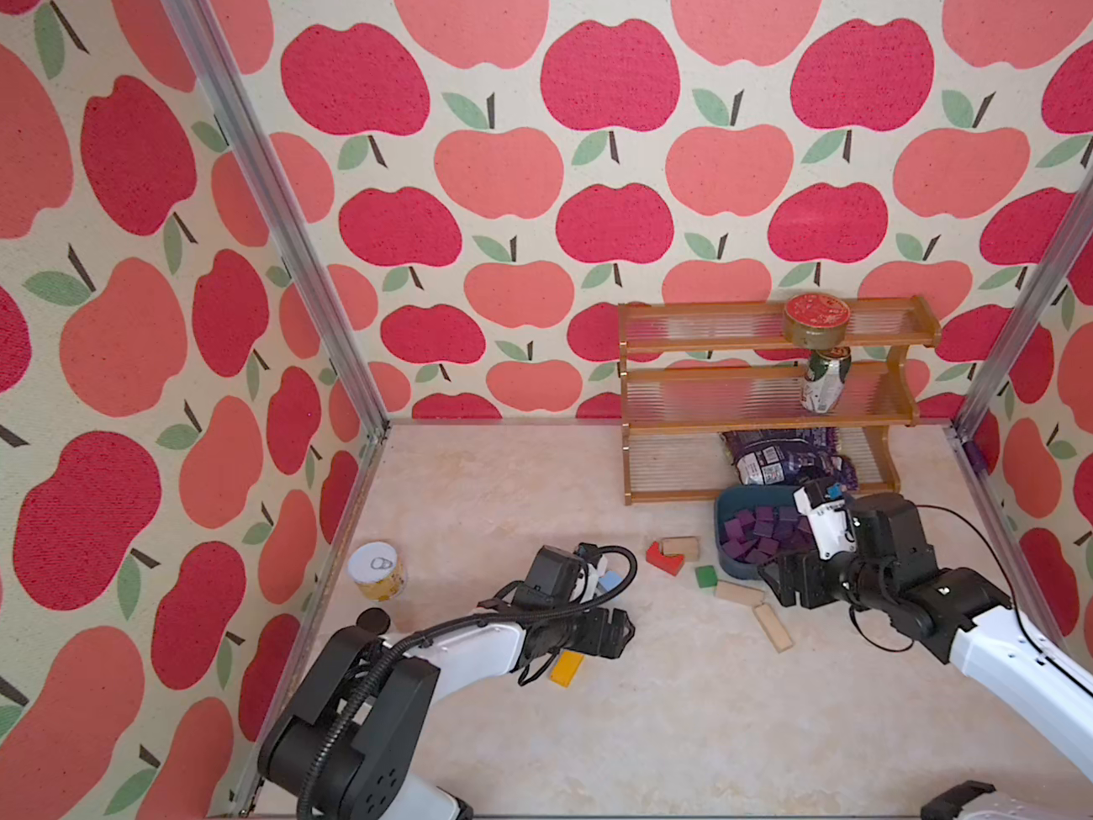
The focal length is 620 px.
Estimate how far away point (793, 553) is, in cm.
72.8
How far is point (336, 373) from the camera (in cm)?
113.5
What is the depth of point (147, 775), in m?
0.691
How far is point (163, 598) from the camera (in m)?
0.710
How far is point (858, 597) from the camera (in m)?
0.683
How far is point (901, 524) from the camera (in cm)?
61.0
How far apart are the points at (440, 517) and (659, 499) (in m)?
0.393
